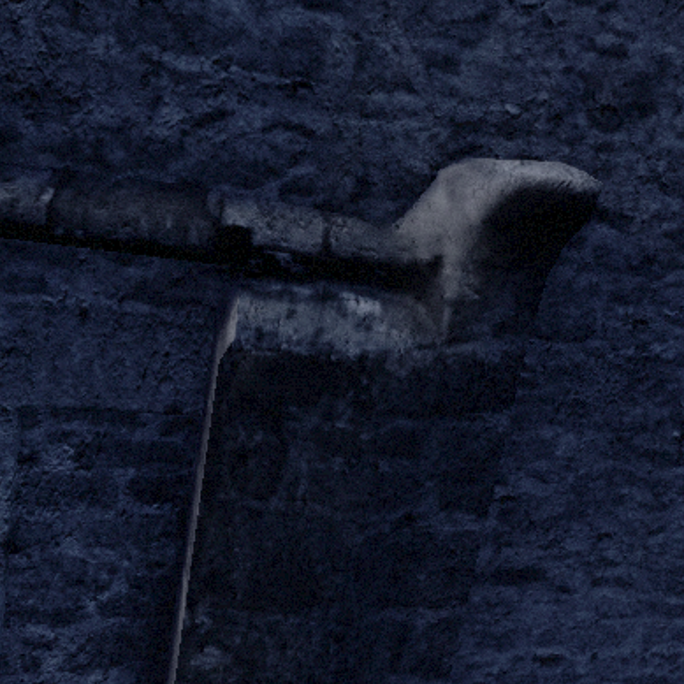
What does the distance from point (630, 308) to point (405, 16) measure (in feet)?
5.52

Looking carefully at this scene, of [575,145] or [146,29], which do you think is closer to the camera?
[146,29]

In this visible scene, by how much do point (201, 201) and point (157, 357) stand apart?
68 centimetres

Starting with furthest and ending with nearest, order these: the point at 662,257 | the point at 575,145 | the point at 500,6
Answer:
the point at 662,257
the point at 575,145
the point at 500,6

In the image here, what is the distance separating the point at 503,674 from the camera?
322cm

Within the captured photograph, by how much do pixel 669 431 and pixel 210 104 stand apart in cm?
269

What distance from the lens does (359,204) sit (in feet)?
7.50

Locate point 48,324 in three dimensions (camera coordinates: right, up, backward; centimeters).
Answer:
(-113, 8, -224)

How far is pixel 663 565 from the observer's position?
315 centimetres

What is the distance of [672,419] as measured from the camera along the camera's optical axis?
2.86 metres

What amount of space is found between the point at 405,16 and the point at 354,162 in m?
0.60

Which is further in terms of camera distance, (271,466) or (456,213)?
(271,466)

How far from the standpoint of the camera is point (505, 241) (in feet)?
6.83

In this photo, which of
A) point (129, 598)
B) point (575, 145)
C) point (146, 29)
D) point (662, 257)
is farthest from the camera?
point (129, 598)

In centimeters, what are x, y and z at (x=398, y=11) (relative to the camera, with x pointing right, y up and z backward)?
(22, 129, -204)

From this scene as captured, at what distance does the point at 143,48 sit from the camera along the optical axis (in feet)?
6.41

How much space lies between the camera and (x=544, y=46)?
2.15m

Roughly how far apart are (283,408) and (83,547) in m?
1.18

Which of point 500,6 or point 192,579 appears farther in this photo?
point 192,579

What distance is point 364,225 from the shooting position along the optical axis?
90.3 inches

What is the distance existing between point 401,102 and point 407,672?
2538 millimetres

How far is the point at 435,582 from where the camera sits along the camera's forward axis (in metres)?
2.64

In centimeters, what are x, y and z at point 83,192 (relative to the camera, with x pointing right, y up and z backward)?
(-93, 55, -202)
